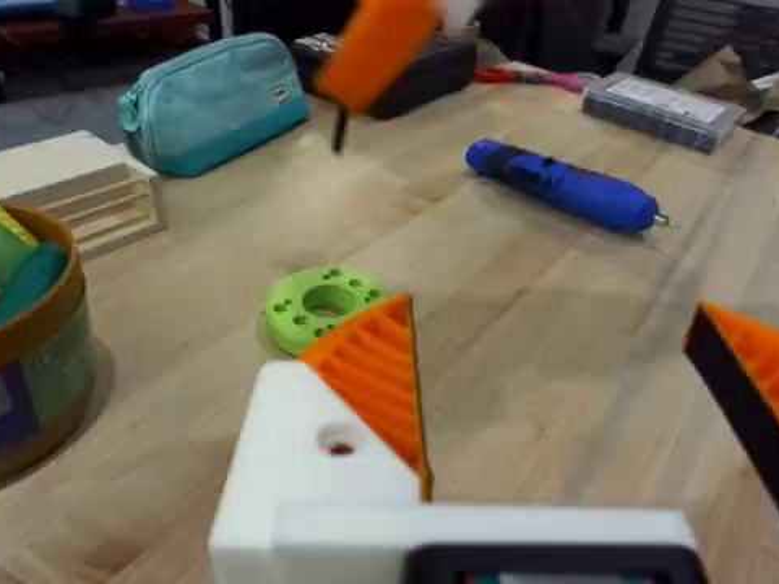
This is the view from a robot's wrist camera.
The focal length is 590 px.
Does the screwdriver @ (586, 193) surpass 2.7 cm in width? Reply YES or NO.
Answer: YES
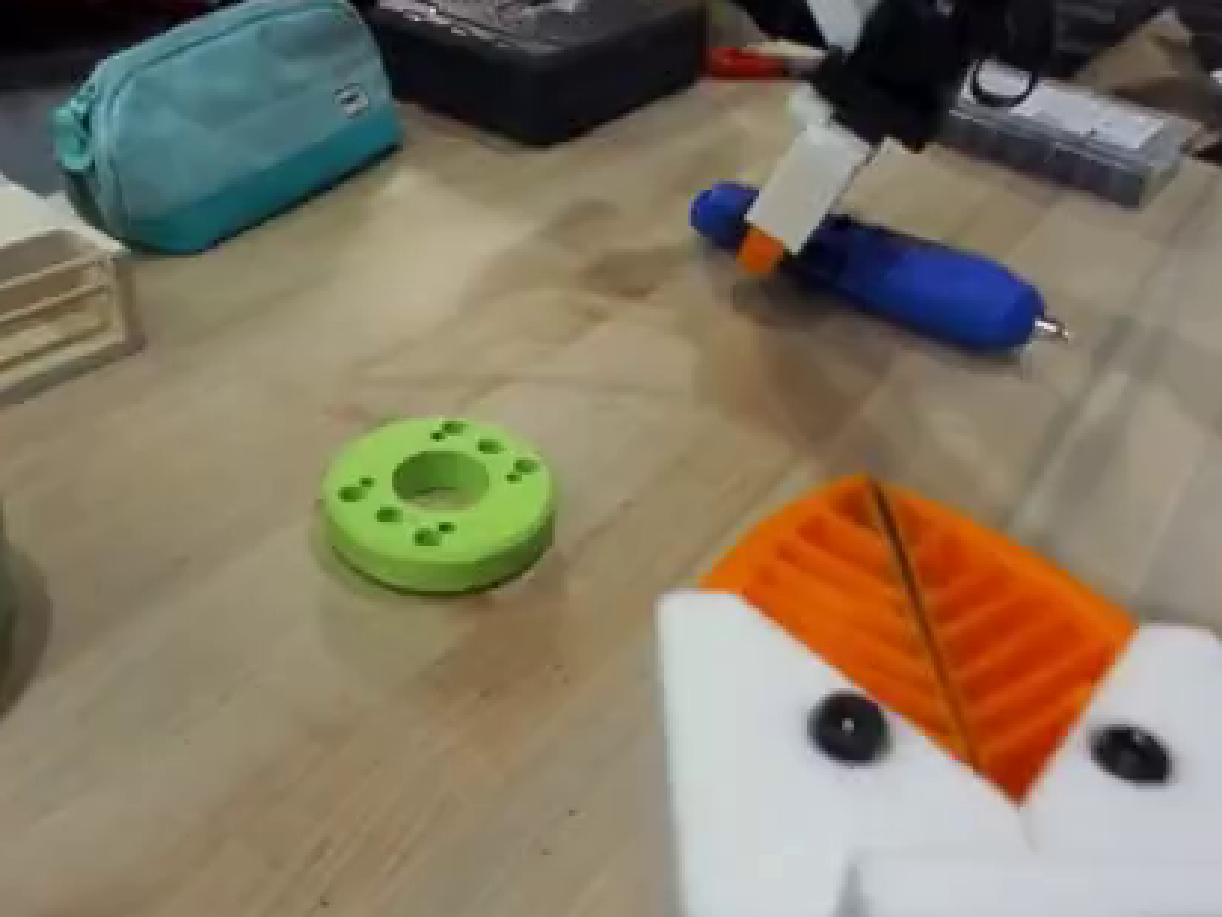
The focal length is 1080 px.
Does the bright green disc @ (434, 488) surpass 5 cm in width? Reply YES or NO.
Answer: YES
